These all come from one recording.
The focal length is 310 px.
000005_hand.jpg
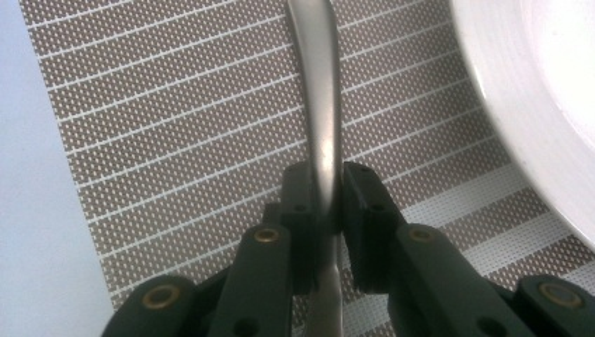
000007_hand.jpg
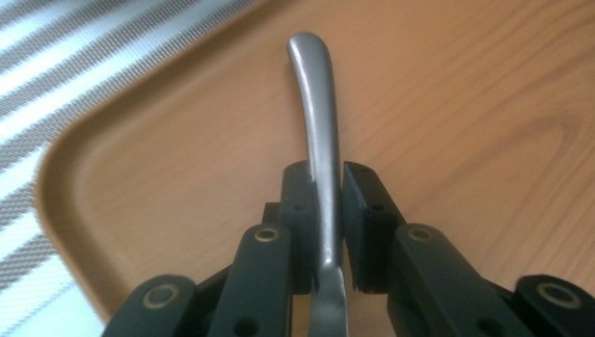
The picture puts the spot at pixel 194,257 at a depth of 5 in.
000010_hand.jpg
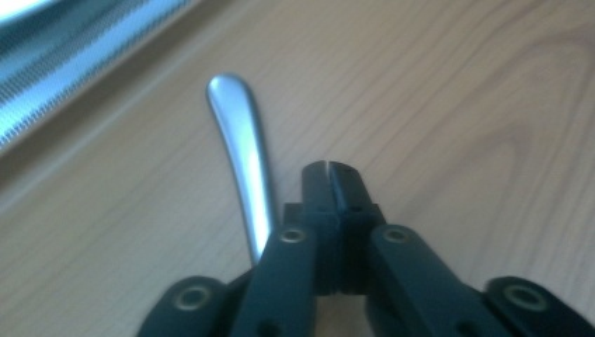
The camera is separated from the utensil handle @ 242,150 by 5 in.
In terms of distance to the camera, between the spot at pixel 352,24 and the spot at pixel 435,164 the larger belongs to the spot at pixel 352,24.
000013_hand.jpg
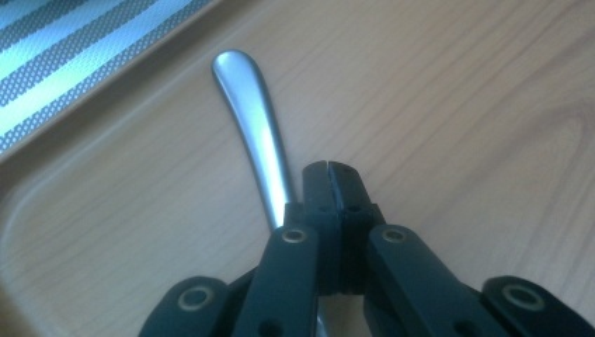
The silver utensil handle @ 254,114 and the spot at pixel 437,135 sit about 3 in from each other.
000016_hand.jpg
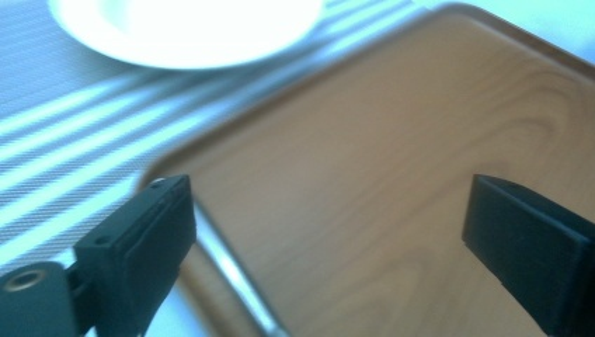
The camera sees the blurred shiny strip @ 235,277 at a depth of 6 in.
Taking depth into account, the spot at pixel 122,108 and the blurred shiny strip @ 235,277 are 6 in apart.
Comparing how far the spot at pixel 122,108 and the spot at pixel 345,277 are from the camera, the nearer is the spot at pixel 345,277.
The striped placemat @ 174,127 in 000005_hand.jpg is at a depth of 4 in.
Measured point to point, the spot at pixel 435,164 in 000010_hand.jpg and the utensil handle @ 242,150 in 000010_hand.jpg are 3 in apart.
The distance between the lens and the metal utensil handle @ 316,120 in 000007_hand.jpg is 4 in.
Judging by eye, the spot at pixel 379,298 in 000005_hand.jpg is 4 in from the camera.
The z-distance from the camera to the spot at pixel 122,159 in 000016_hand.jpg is 8 in.
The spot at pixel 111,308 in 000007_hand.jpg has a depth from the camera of 4 in.
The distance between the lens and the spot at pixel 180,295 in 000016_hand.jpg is 6 in.
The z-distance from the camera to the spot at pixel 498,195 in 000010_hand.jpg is 5 in.
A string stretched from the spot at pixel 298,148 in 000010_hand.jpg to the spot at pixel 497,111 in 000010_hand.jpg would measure 4 in.
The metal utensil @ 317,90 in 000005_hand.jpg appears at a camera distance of 4 in.
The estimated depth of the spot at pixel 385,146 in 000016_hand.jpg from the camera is 9 in.
